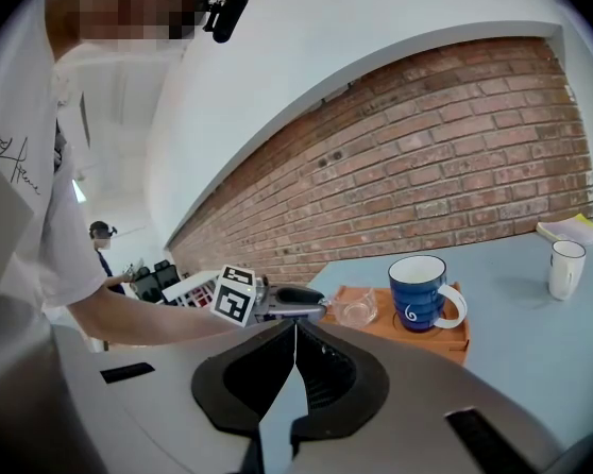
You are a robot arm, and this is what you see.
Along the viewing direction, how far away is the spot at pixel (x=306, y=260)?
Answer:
I'd say 85.8 centimetres.
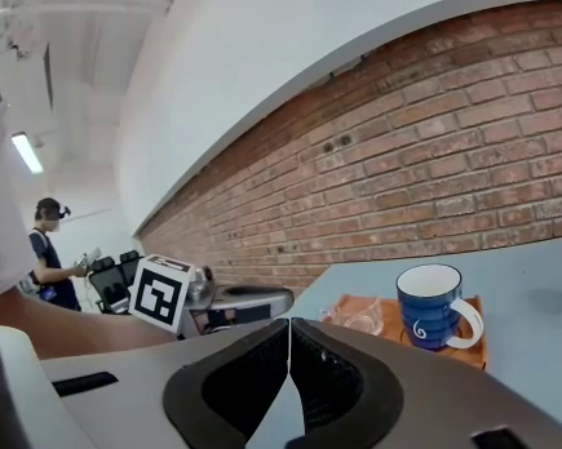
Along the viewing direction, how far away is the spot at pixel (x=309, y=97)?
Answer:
I'd say 63.9 centimetres.
